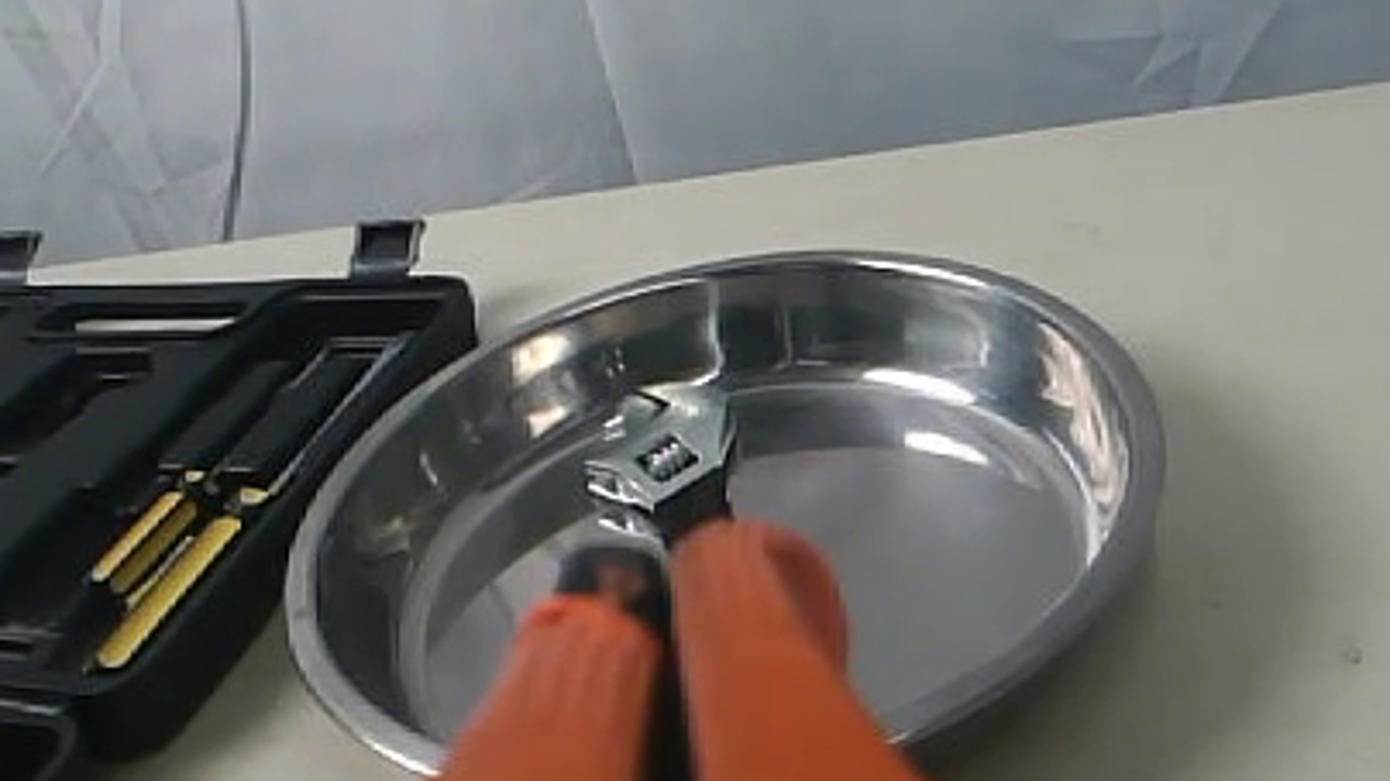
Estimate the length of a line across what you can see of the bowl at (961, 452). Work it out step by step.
Physical size ≈ 23.5 cm
Opposite edges: (304, 529), (1162, 481)
Size in pixels = √((1162 - 304)² + (529 - 481)²) = 859 px
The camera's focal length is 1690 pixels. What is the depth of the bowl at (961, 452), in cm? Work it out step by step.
Depth = focal length · physical size / size in pixels = 1690 · 23.5 / 859 = 46.2 cm
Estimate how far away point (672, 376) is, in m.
0.564
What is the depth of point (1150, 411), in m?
0.440
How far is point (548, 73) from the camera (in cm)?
78.8
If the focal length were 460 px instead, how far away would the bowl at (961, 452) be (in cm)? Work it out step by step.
Depth = focal length · physical size / size in pixels = 460 · 23.5 / 859 = 12.6 cm
